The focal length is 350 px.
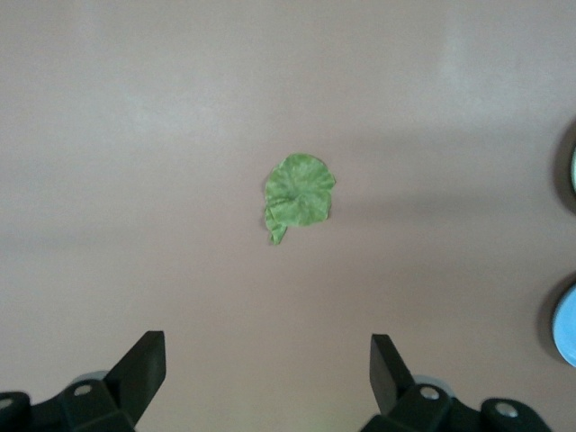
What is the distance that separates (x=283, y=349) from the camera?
617 millimetres

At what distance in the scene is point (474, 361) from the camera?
2.038 feet

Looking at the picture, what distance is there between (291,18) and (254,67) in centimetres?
8.3

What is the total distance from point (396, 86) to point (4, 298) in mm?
731

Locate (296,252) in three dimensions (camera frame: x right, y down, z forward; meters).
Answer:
(0.009, 0.053, 0.572)

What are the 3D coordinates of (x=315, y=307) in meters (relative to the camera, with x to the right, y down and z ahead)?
(0.042, 0.149, 0.596)

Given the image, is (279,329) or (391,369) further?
(279,329)

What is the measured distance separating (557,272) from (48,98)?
85.1 centimetres

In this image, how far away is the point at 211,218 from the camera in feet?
1.829

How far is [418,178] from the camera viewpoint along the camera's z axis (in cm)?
54.0

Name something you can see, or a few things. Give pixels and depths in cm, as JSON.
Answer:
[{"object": "lettuce", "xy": [298, 196], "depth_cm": 54.3}]

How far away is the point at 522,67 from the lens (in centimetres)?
49.9

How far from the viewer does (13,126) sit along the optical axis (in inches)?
20.54

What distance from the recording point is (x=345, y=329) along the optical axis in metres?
0.607

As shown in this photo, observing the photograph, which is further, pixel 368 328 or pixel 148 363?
pixel 368 328

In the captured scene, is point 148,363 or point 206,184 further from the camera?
point 206,184

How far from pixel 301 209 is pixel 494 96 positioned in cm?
33.1

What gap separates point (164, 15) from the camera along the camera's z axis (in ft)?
1.590
